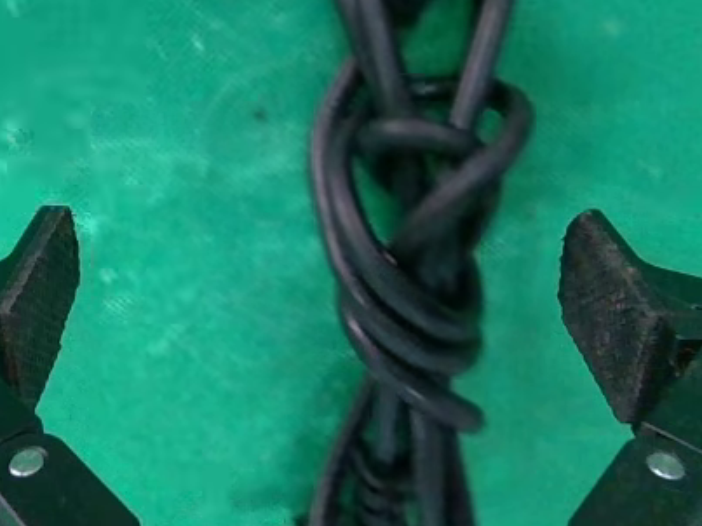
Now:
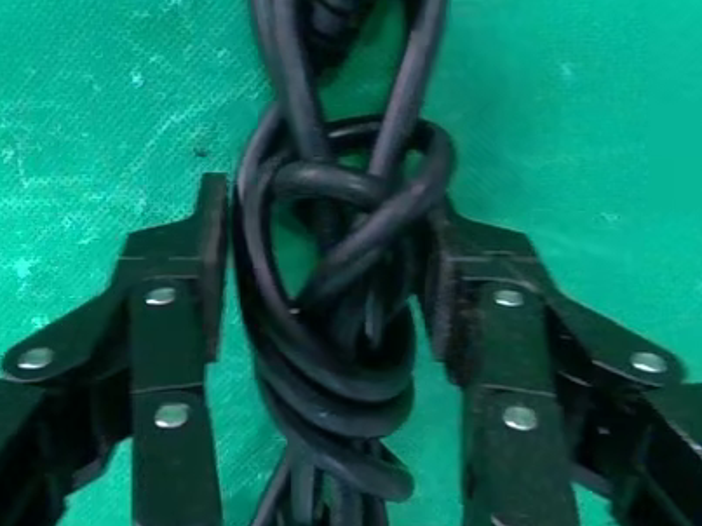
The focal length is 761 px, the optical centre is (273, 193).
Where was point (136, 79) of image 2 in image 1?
[198, 45]
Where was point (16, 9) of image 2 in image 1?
out of view
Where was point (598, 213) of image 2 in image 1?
[643, 167]
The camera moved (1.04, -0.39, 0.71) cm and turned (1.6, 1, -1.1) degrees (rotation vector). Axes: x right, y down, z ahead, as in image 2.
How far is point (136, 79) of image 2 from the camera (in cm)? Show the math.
Match in image 1: (198, 45)
Lens distortion: small
With the camera's turn undone = (198, 45) rotated by (-1.6, -1, 1.1) degrees = (188, 65)
Shift in x = 188 - 136 = 52 px
Pixels from centre = 188 - 273 = -85 px
Depth = (focal length * move right - pixels from centre * move ahead) / shift = (761 * 1.04 - (-85) * 0.71) / 52 = (791.44 - (-60.35)) / 52 = 851.79 / 52 = 16.4 cm
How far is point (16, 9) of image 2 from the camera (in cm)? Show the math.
Match in image 1: out of view, so can't triangulate
Depth ≈ 16.4 cm
